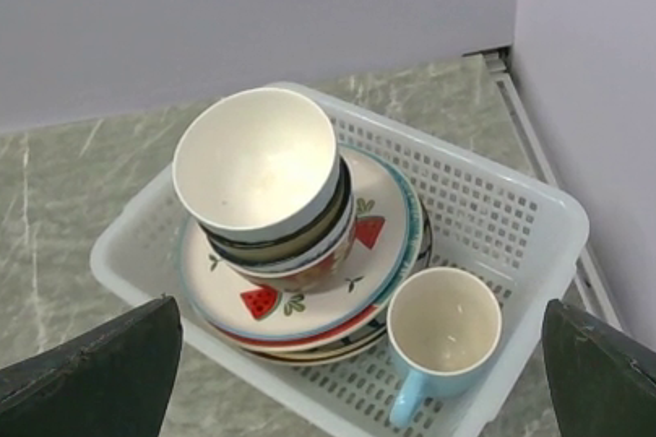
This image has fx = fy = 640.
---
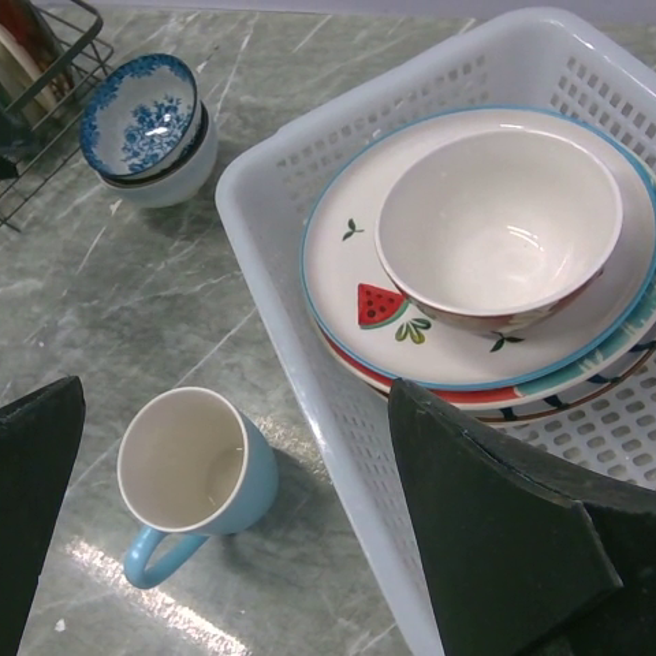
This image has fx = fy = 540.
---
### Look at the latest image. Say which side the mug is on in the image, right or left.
left

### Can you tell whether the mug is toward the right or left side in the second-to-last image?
right

